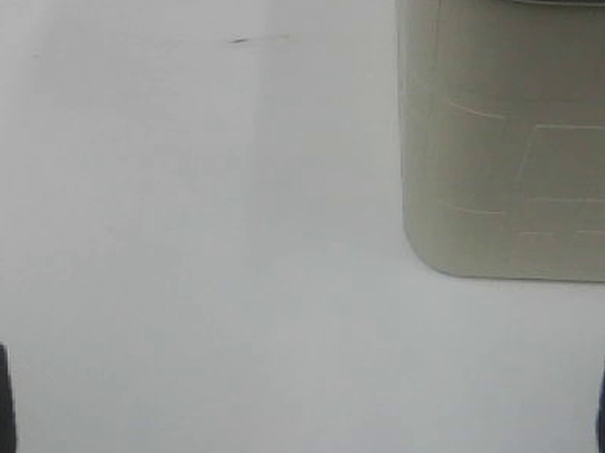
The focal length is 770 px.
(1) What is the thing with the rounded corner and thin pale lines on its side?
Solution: A beige plastic-looking container
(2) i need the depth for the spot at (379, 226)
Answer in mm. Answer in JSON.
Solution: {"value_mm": 448}
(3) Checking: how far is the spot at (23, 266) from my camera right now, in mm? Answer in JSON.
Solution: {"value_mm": 438}
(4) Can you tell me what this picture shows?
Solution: A mostly bare white surface with part of a beige, round-cornered container at the upper right and dark gripper tips just visible at the left and right edges.
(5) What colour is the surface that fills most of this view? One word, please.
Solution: White
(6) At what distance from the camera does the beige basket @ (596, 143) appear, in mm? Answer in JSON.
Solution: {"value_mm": 319}
